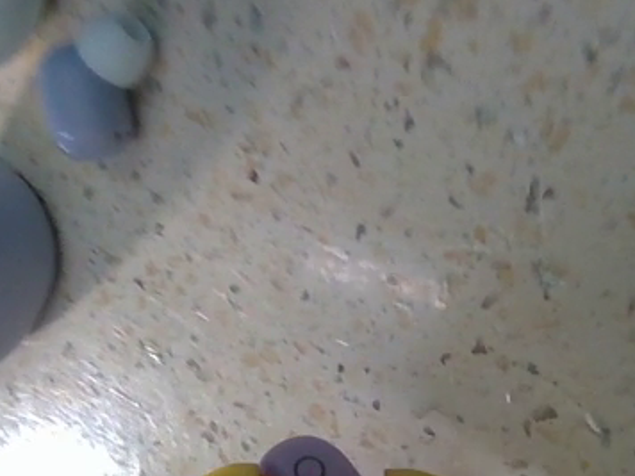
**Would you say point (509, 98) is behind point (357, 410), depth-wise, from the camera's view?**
No.

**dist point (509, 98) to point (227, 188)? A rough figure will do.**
Best guess: 5 cm.

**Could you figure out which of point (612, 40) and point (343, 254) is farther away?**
Point (343, 254), it's more distant.

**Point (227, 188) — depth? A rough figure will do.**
About 12 cm.

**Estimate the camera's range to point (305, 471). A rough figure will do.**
9 cm or so.

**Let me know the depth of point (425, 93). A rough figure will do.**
I'd say 10 cm.

